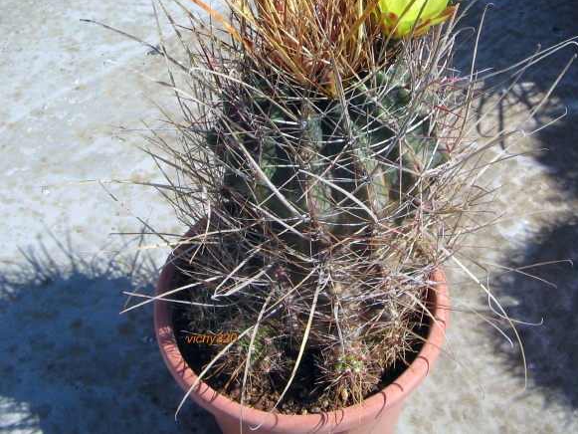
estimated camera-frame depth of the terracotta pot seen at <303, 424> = 22.0in.
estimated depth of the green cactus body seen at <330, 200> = 20.3in.
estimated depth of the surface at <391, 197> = 20.9in.
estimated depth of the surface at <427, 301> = 24.1in.
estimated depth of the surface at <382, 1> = 19.7in.
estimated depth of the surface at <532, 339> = 29.5in.
